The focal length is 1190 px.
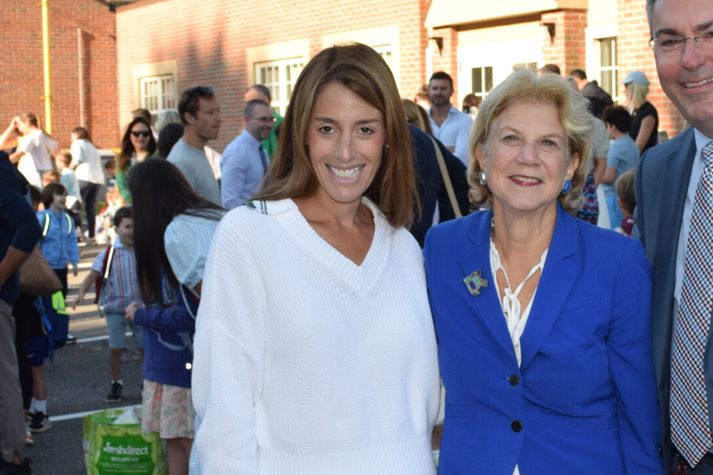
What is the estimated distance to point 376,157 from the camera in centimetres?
282

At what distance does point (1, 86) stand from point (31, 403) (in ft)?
80.3

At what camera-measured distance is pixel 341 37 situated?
2153 cm

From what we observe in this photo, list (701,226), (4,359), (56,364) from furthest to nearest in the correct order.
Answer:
(56,364), (4,359), (701,226)

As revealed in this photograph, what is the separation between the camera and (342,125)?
2.79 meters

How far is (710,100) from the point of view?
2.52 m

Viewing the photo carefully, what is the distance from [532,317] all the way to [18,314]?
6417 millimetres

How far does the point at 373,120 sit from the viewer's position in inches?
110

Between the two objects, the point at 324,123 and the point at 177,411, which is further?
the point at 177,411

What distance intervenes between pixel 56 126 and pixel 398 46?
15.0m

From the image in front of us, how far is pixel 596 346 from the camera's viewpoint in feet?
8.47

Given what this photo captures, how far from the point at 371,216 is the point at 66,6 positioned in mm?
30442

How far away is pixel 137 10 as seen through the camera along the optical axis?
3079cm

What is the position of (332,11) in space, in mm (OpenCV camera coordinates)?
(-399, -4080, 21813)

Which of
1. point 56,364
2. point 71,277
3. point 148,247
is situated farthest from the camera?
point 71,277

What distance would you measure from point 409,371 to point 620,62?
530 inches

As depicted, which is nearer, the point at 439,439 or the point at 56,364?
the point at 439,439

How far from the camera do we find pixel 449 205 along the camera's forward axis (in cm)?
554

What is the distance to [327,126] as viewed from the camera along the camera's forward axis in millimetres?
2792

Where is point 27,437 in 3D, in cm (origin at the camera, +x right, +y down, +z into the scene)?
(-198, 122, 757)

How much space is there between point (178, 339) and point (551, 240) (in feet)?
11.6

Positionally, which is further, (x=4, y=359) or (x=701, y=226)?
(x=4, y=359)

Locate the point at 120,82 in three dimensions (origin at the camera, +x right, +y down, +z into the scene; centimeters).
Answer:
(-603, -402, 3207)
